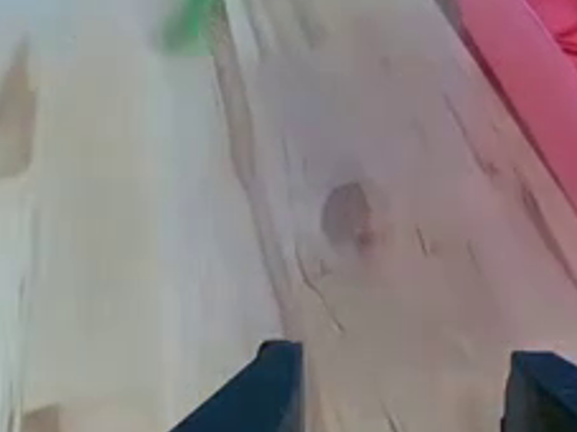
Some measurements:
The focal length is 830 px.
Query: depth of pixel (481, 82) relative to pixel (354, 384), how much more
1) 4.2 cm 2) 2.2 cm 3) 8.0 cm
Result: 3)
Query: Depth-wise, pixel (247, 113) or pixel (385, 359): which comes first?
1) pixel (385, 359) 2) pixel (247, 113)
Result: 1)
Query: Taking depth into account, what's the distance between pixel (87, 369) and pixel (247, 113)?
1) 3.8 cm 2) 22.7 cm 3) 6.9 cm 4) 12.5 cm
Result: 4)
